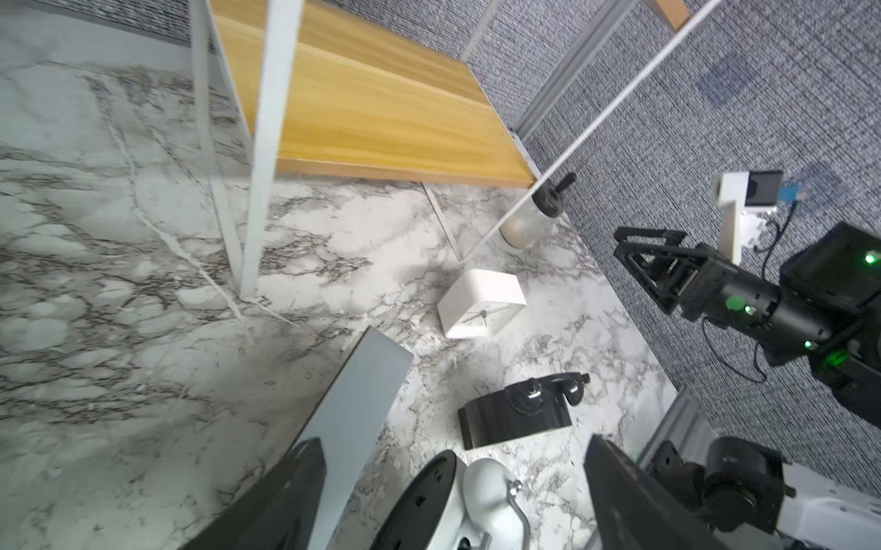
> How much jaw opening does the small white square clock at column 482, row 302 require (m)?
0.10 metres
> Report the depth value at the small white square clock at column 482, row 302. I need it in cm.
Around 33 centimetres.
